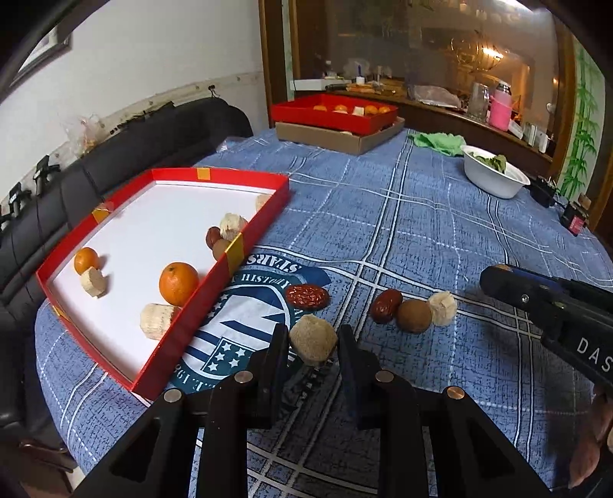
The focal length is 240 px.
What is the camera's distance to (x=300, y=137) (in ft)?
1.398

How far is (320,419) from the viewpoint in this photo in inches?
4.57

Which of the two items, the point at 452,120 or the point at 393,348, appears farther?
the point at 452,120

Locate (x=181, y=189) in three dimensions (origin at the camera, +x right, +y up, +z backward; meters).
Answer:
(-0.191, 0.124, -0.303)

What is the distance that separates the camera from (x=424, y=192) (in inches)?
11.45

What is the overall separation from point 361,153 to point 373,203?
178mm

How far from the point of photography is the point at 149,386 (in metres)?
0.112

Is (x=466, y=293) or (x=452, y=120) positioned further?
(x=452, y=120)

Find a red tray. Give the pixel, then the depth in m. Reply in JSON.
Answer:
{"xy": [245, 245], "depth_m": 0.203}

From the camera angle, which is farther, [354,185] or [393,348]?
[354,185]

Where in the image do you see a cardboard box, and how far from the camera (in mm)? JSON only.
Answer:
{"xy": [337, 138], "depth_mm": 384}

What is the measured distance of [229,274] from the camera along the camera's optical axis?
188 millimetres

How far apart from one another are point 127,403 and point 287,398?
118 millimetres

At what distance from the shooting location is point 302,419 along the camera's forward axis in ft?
0.382

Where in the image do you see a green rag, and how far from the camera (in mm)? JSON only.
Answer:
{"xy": [441, 142], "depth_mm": 436}

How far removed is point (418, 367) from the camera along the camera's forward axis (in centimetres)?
13.4

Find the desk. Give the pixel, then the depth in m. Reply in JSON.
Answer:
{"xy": [422, 230], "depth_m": 0.230}

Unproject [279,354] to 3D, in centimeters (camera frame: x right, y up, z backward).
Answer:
(-1.2, -3.3, -9.0)

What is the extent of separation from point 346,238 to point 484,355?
16.3 centimetres

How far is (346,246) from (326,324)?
0.113m

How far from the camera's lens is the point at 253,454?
0.328 feet

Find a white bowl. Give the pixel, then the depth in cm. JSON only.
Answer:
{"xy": [494, 176], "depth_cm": 26.8}
